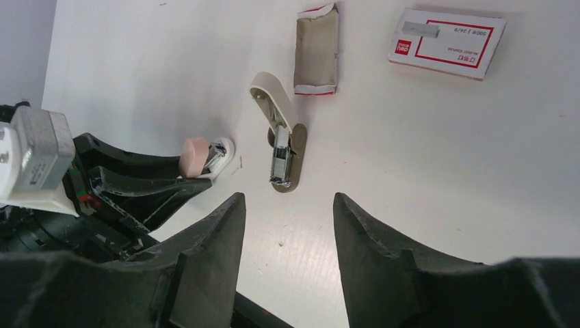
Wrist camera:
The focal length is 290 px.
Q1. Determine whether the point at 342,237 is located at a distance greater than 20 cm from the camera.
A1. Nope

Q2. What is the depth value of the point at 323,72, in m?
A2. ~0.264 m

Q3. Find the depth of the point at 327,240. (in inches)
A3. ~10.3 in

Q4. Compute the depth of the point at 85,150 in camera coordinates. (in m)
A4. ~0.238 m

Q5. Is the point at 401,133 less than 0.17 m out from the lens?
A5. Nope

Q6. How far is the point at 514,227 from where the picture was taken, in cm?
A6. ~19.3 cm

